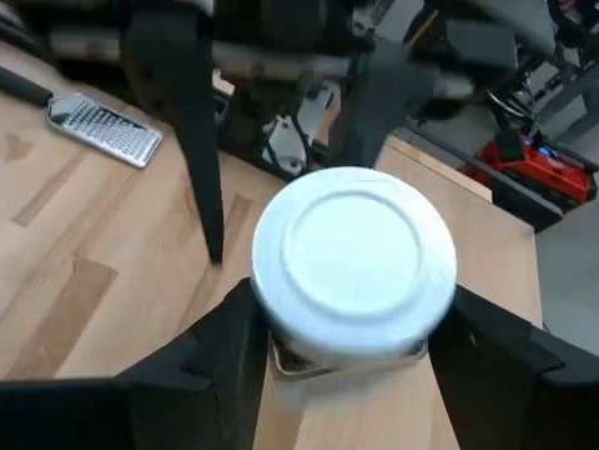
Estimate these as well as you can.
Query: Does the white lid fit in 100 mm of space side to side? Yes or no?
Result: Yes
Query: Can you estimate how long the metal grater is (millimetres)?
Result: Around 120 mm
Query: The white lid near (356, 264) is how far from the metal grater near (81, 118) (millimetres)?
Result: Around 465 mm
